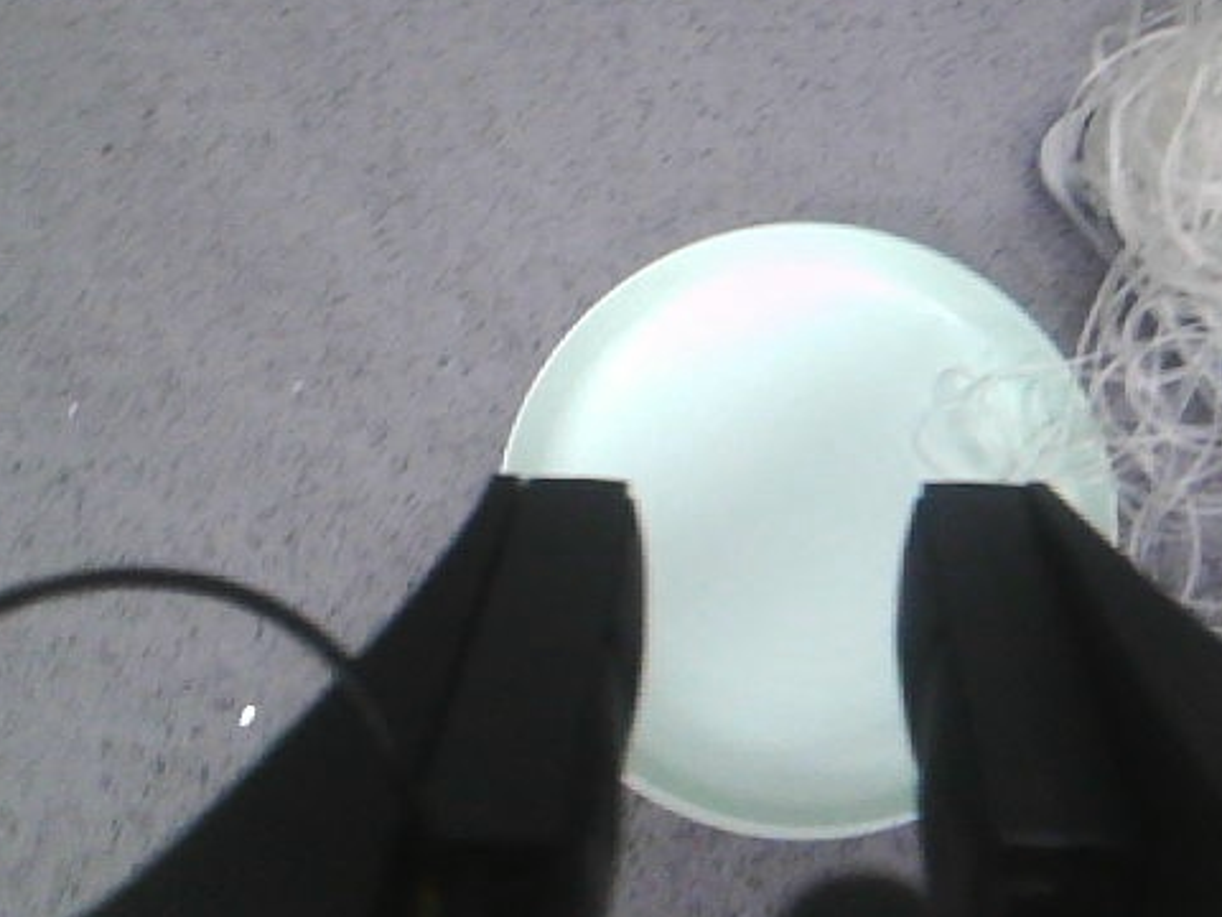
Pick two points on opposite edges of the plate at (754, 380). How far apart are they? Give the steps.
True size ≈ 18.0 cm
Opposite edges: (656, 800), (838, 224)
Size in pixels = sqrt((838 - 656)^2 + (800 - 224)^2) = 604 px
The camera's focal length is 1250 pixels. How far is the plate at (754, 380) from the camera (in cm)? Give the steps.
Depth = focal length * true size / size in pixels = 1250 * 18.0 / 604 = 37.3 cm
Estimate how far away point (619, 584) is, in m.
0.10
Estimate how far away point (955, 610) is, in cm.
9.8
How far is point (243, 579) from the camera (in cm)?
39.1
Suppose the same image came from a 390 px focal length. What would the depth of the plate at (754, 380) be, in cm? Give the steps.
Depth = focal length * true size / size in pixels = 390 * 18.0 / 604 = 11.6 cm
